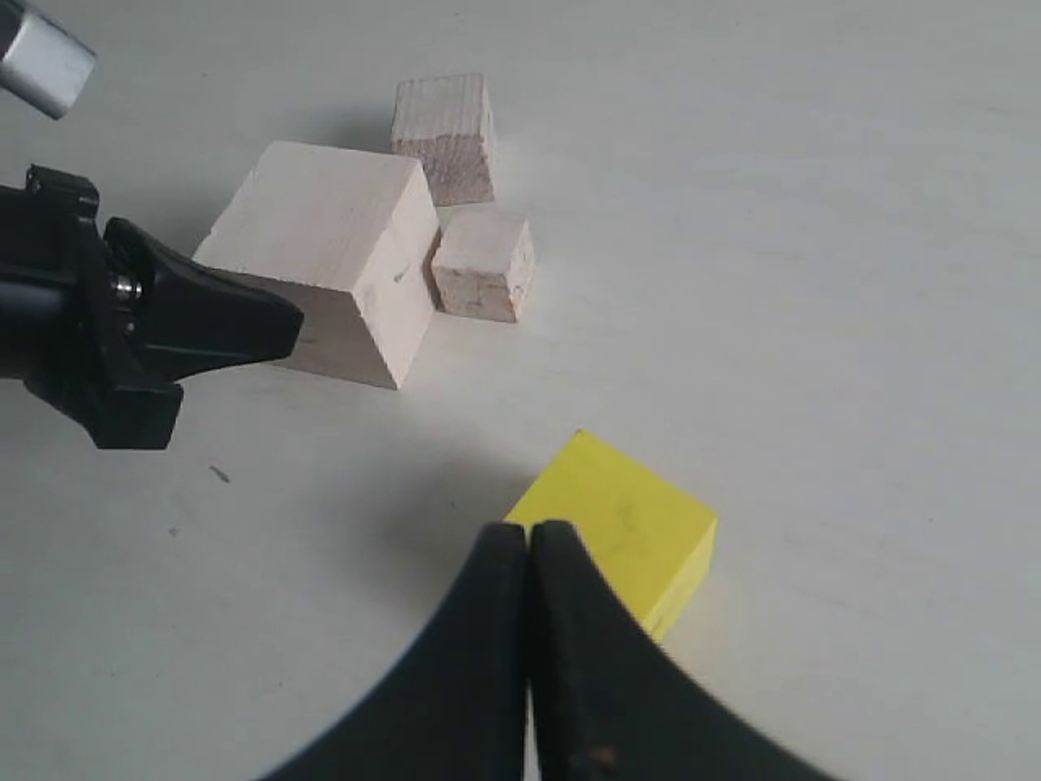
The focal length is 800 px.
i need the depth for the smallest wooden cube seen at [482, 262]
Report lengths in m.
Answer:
0.382 metres
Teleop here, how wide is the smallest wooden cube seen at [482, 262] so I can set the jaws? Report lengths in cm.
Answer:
5.1 centimetres
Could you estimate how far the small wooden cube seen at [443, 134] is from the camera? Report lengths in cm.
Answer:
41.9 centimetres
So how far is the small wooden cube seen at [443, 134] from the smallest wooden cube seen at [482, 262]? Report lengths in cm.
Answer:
8.3 centimetres
